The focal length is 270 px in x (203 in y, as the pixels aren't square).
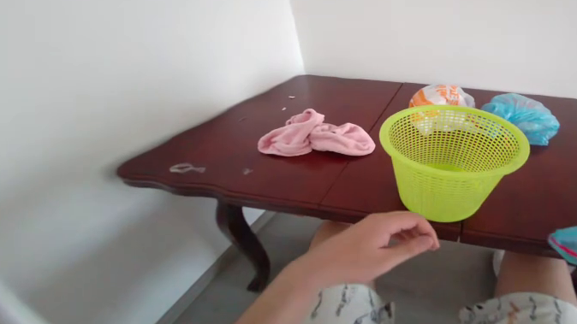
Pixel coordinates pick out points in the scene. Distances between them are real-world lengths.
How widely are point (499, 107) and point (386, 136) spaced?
0.436 meters

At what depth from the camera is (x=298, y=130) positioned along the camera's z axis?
0.763m

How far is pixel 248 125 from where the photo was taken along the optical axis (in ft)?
3.290

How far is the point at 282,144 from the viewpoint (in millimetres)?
789

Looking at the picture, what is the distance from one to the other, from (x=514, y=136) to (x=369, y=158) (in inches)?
15.08

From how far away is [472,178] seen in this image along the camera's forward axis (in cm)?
35.6

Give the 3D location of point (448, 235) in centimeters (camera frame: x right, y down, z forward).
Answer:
(29.6, 20.3, 52.3)

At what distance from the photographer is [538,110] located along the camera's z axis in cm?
55.7

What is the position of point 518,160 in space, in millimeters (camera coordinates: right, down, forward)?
(331, 19, 336)

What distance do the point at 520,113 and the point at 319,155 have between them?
58.6 centimetres

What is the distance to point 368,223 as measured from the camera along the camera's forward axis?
38.7 centimetres

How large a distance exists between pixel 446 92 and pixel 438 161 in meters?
0.463

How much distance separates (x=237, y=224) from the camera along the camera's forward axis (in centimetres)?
102.1

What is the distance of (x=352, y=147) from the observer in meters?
0.720

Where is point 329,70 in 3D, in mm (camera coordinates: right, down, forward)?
(147, -573, 1280)

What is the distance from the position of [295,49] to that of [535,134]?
111.7 centimetres

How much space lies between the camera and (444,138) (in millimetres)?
392
